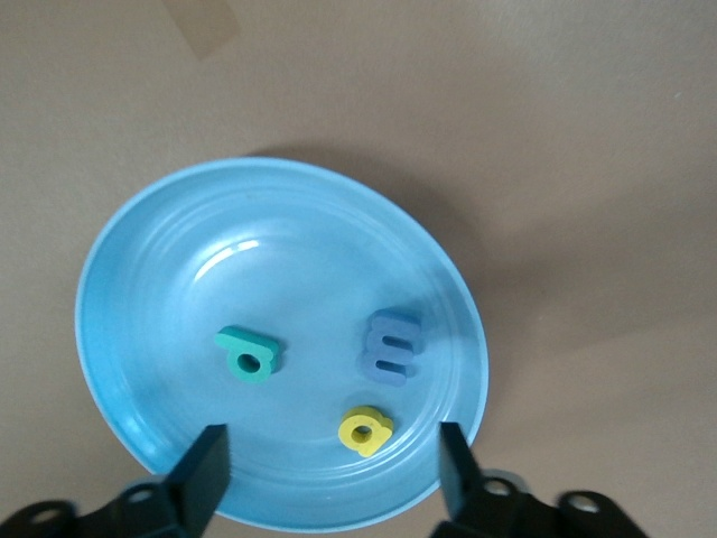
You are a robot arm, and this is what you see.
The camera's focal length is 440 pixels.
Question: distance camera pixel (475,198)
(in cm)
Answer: 18.8 centimetres.

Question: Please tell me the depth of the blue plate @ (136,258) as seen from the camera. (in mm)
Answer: 204 millimetres.

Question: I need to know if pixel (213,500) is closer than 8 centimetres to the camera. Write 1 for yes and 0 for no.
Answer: 0

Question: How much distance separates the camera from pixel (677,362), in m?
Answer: 0.201 metres.

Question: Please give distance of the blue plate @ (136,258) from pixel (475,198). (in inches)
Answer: 6.3 inches.

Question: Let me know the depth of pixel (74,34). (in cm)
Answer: 18.5 centimetres.

